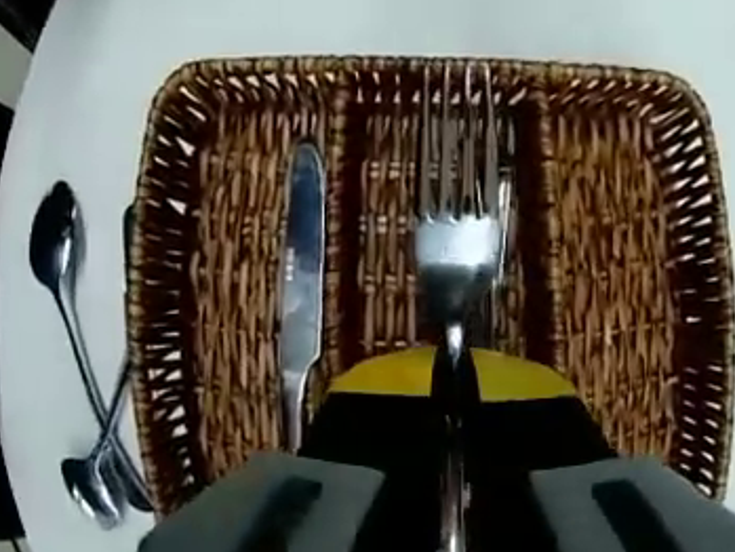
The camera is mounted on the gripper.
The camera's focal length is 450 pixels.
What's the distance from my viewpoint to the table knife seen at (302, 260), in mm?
207 mm
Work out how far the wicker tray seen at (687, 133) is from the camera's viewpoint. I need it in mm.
163 mm
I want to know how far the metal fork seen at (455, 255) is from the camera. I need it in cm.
13.3 cm
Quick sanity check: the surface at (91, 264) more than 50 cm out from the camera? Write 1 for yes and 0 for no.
0
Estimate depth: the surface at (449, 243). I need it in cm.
13.4 cm
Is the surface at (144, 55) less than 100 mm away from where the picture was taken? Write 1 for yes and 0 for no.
0
